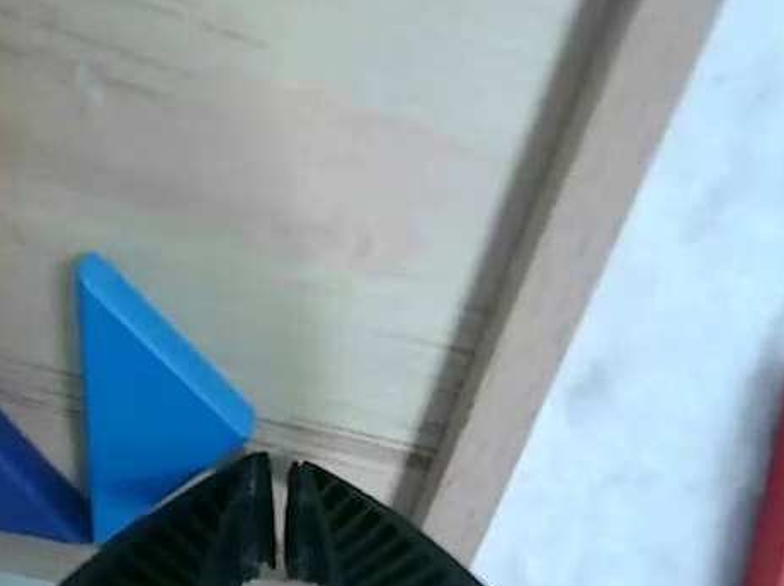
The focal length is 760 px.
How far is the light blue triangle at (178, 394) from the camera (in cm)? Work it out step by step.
Real span ≈ 2.3 cm
Edge pixels: (81, 400), (237, 392)
Span in the image = sqrt((237 - 81)^2 + (400 - 392)^2) = 156 px
Depth = focal length * real span / span in the image = 760 * 2.3 / 156 = 11.2 cm
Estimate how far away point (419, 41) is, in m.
0.096
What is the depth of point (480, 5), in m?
0.093
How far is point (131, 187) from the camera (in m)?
0.106
